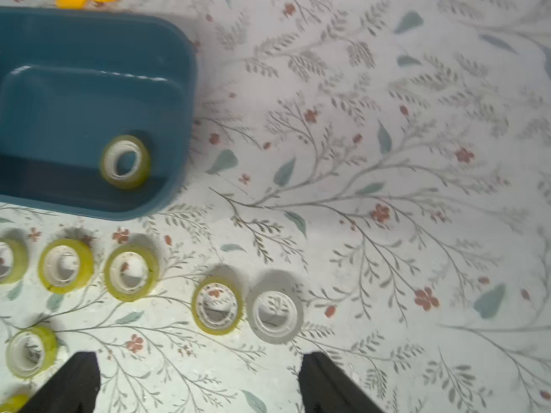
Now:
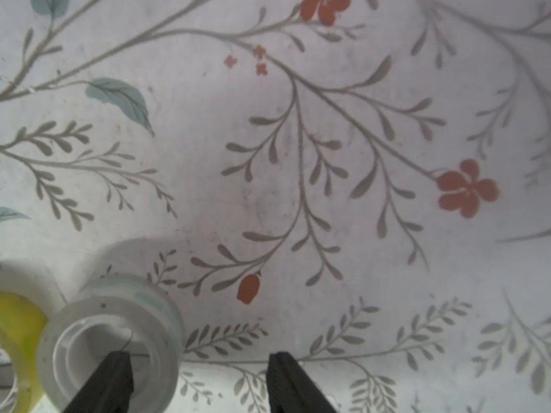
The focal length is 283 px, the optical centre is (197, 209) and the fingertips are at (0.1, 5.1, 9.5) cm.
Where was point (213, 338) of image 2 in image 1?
[310, 328]
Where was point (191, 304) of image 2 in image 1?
[304, 310]
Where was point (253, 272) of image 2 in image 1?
[333, 304]
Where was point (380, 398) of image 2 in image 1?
[379, 382]
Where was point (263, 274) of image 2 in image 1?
[337, 306]
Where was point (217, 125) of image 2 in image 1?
[331, 242]
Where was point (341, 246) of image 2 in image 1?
[372, 305]
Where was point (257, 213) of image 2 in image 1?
[340, 280]
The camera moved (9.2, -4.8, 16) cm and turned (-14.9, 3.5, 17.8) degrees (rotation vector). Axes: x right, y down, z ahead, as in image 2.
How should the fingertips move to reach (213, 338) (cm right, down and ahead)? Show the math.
In image 1: (310, 328)
Lens distortion: small
With the camera's turn undone = (310, 328) rotated by (14.9, -3.5, -17.8) degrees = (303, 214)
Disparity in y = 214 - 338 = -124 px
Pixels from centre = 214 - 209 = 5 px
Depth = (focal length × move down - pixels from centre × move ahead) / disparity = (283 × (-4.8) - 5 × 16) / (-124) = (-1358.4 - 80) / (-124) = -1438.4 / (-124) = 11.6 cm
Right of the camera ≈ 0.7 cm
Down from the camera ≈ 4.9 cm
Offset = (right, down, depth) - fingertips = (0.7, 4.9, 11.6) - (0.1, 5.1, 9.5) = (0.6, -0.2, 2.1) cm
Between the fingers? no
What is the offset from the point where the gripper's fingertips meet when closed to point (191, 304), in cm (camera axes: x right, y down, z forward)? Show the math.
In image 1: (304, 310)
Lens distortion: small
With the camera's turn undone = (304, 310) rotated by (14.9, -3.5, -17.8) degrees = (294, 200)
Disparity in y = 200 - 304 = -104 px
Pixels from centre = 200 - 209 = -9 px
Depth = (focal length × move down - pixels from centre × move ahead) / disparity = (283 × (-4.8) - (-9) × 16) / (-104) = (-1358.4 - (-144)) / (-104) = -1214.4 / (-104) = 11.7 cm
Right of the camera ≈ -0.3 cm
Down from the camera ≈ 3.7 cm
Offset = (right, down, depth) - fingertips = (-0.3, 3.7, 11.7) - (0.1, 5.1, 9.5) = (-0.4, -1.4, 2.2) cm
Between the fingers? no
